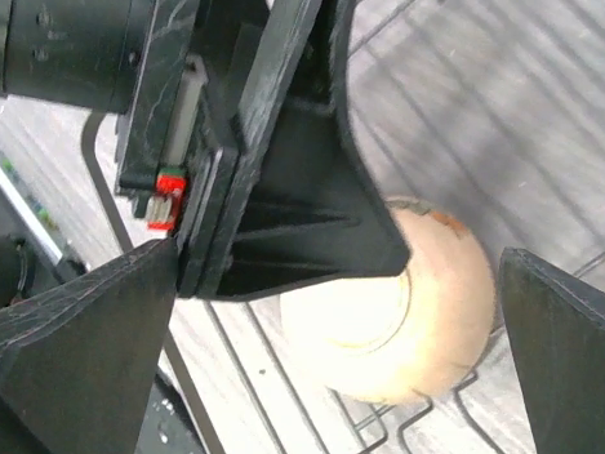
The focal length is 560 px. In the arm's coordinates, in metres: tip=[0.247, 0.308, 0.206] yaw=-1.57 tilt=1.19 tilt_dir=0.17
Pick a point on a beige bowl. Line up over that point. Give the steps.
Beige bowl: at (386, 334)
Where the gripper would land: (446, 299)
Error right in the picture ~ -0.026 m
Error up in the picture ~ -0.016 m
Picture right, in the arm's axes = (cos(yaw), sin(yaw)) = (cos(-1.57), sin(-1.57)) = (0.001, -1.000)
Picture up, in the arm's axes = (-sin(yaw), cos(yaw)) = (1.000, 0.001)
Move = error right * picture right + error up * picture up = -0.026 * (0.001, -1.000) + (-0.016) * (1.000, 0.001) = (-0.016, 0.026) m
Goal = tip + move = (0.247, 0.308) + (-0.016, 0.026) = (0.231, 0.334) m
Length of the move = sqrt((-0.016)**2 + 0.026**2) = 0.031 m
Lined up before moving (within 0.02 m)? 0.031 >= 0.02, so no
